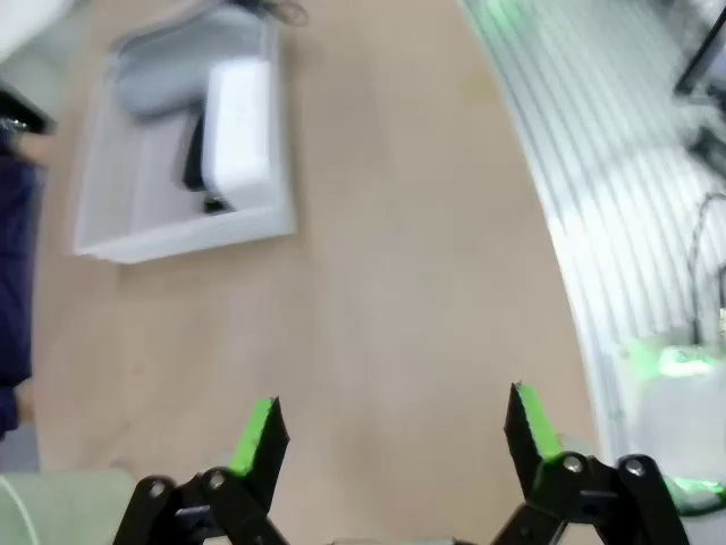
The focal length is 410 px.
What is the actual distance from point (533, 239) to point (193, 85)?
0.380 m

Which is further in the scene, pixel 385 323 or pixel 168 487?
pixel 385 323

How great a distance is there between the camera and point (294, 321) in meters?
0.353

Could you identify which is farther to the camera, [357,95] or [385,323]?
[357,95]

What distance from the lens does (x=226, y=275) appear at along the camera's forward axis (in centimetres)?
37.3

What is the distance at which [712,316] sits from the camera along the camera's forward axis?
1.310 ft

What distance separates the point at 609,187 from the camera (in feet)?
1.576

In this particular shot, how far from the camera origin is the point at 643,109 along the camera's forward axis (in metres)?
0.501

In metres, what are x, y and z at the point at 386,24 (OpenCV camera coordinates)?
(0.028, -0.302, 0.425)

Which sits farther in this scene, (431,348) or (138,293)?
(138,293)

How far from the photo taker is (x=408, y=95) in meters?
0.395

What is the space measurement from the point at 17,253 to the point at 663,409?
84.5cm

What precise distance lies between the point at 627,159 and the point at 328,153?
16.77 inches

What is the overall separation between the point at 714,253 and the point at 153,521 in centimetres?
65.1

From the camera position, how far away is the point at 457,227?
354 millimetres

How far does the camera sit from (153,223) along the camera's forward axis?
0.399 m

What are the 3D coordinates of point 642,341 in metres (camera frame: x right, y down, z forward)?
(0.345, 0.077, 0.422)

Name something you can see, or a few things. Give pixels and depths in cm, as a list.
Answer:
- basket (193, 233): 33.3 cm
